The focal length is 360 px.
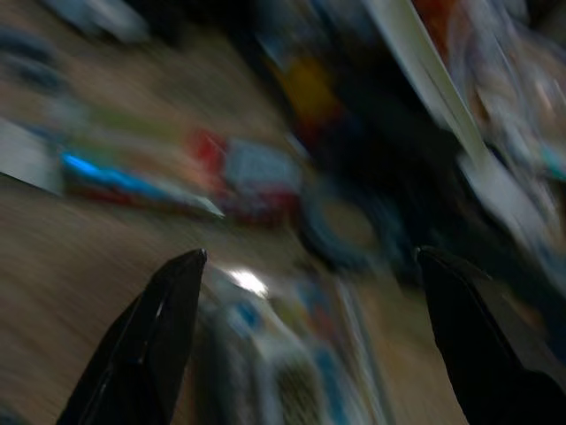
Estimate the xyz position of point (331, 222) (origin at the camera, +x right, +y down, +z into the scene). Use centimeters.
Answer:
(3.2, 1.0, 24.3)

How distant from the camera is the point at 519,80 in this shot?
50.4 cm

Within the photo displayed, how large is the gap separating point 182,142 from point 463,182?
0.588 ft

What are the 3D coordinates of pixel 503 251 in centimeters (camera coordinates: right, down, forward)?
(13.2, 2.6, 21.4)

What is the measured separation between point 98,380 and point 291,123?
26.5cm

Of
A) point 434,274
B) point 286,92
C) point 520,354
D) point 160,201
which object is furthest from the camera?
point 286,92

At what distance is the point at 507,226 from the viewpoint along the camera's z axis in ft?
0.740

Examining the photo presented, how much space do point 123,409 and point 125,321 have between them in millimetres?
16

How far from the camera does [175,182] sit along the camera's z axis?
0.684 feet

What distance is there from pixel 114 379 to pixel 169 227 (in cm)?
15.7

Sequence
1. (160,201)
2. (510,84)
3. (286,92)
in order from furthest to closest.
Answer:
(510,84) > (286,92) > (160,201)

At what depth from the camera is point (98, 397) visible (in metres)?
0.059

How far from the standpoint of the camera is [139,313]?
0.074 meters

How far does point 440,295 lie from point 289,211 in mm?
138

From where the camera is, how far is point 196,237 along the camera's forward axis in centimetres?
21.5

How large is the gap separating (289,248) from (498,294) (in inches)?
6.46

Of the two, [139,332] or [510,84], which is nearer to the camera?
[139,332]

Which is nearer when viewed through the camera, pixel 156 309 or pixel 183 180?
pixel 156 309

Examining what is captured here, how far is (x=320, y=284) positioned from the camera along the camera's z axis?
207 millimetres

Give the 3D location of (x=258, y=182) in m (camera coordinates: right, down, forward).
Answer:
(-0.015, -0.015, 0.219)

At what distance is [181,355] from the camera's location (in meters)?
0.085

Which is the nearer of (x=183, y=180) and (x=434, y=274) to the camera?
(x=434, y=274)

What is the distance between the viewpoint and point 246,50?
1.117ft
